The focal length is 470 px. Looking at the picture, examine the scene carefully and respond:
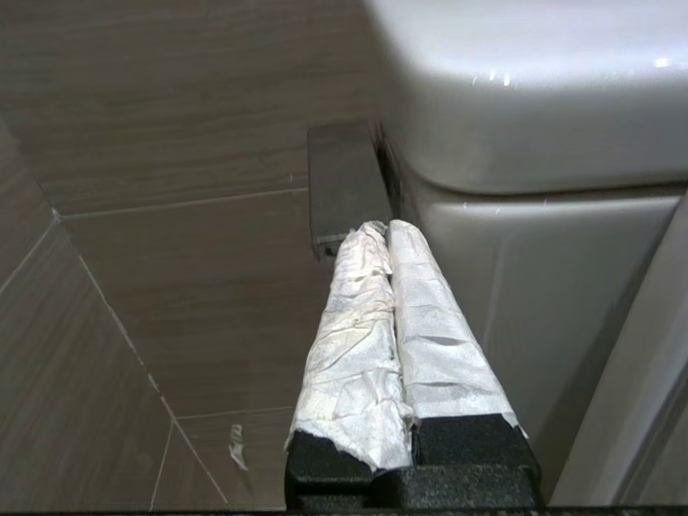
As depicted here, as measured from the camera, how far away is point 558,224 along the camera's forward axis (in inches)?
4.49

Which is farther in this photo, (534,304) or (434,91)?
(534,304)

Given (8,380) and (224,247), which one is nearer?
(8,380)

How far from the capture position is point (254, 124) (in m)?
0.365

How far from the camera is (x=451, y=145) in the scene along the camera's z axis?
111 millimetres

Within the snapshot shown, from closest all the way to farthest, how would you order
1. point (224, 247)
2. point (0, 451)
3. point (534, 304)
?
1. point (534, 304)
2. point (0, 451)
3. point (224, 247)

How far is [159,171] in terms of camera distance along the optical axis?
382 mm

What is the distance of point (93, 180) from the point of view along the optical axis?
1.257 ft

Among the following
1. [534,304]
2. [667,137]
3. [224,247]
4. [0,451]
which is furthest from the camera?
[224,247]

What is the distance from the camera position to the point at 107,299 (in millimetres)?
462

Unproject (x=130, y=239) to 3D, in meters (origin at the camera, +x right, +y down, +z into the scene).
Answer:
(-0.194, -0.017, 0.419)

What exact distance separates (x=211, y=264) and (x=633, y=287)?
14.86 inches

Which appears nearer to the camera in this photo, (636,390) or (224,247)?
(636,390)

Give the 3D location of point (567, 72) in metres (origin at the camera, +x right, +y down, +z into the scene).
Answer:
(0.048, -0.040, 0.101)

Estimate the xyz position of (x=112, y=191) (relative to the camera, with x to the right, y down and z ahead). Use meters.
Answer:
(-0.196, -0.056, 0.390)

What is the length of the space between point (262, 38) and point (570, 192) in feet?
0.922

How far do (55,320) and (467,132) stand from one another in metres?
0.404

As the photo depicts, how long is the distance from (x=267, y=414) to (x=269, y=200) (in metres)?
0.316

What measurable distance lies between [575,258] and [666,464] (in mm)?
51

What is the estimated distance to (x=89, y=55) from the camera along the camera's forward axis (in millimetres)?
327

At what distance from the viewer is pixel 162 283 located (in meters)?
0.453

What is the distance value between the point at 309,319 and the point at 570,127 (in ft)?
1.339

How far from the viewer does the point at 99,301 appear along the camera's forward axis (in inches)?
17.80
